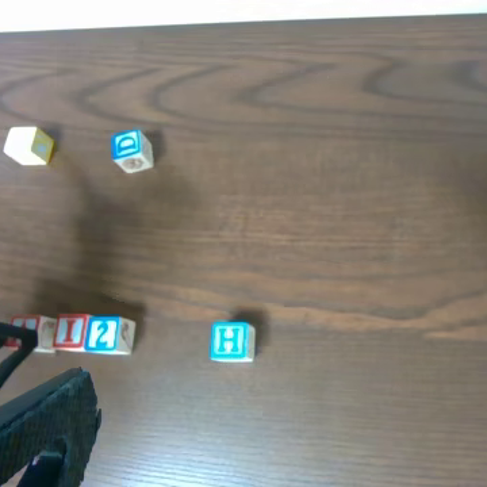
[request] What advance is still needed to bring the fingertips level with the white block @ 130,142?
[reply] Roughly 366 mm ahead of the tips.
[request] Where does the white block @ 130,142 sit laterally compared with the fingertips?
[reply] 173 mm left to line up with the white block @ 130,142.
